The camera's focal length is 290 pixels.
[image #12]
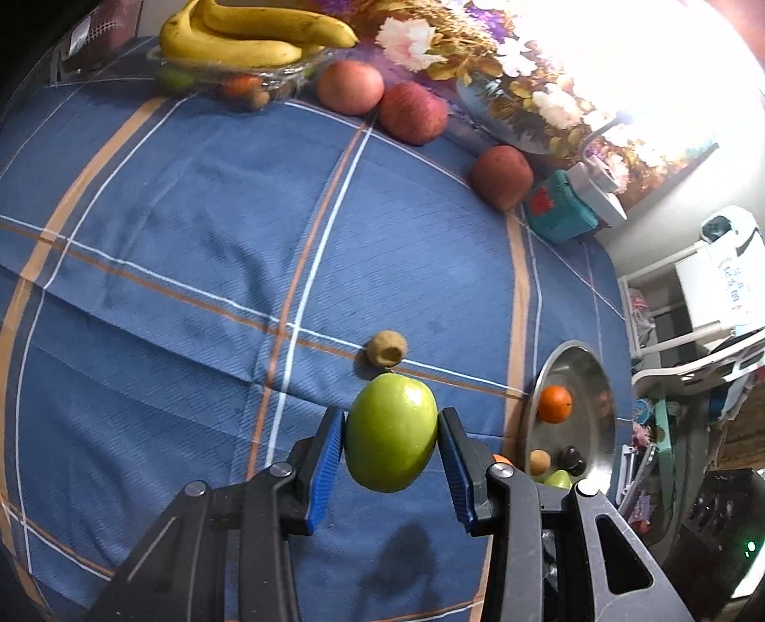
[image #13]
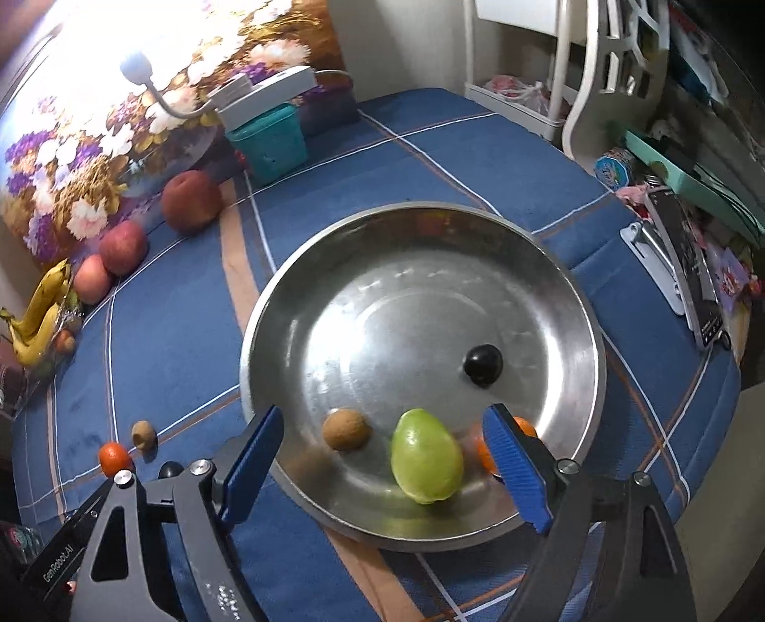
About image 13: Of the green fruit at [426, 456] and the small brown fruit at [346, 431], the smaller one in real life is the small brown fruit.
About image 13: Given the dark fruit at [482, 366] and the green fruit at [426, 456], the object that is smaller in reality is the dark fruit.
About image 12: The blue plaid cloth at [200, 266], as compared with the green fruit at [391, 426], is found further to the left in the image.
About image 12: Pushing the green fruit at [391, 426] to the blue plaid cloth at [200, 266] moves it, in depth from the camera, farther
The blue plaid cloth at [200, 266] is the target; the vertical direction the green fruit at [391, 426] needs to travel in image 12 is up.
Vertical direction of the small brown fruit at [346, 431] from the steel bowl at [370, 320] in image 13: down
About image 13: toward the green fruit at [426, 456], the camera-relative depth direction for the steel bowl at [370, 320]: closer
